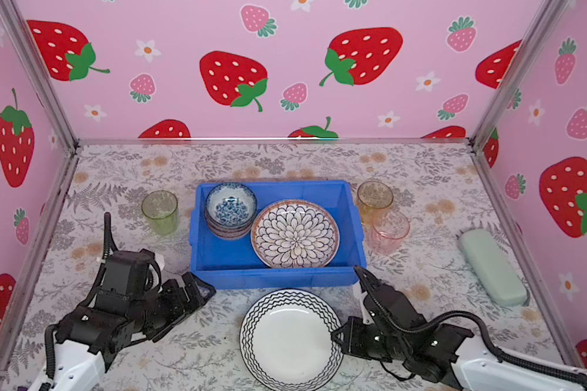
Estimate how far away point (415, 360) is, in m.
0.640
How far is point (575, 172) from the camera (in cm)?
89.6
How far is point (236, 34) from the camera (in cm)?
101.6
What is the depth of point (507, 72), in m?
1.096
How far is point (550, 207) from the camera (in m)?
0.979
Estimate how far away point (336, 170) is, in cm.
118.2
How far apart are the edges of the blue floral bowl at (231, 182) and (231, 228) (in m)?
0.107
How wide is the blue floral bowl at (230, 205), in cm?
11.4
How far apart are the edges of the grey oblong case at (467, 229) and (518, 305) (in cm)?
19.0
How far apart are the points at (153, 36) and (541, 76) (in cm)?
92.5
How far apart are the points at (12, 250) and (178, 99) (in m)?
0.561
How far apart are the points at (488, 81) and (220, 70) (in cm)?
70.2
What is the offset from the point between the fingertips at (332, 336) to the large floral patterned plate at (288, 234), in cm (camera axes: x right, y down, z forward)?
-7.4, -18.3, 16.9
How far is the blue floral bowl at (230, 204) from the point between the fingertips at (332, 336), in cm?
36.4
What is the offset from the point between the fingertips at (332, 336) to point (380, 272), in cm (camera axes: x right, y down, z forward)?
13.3, -10.2, 12.3
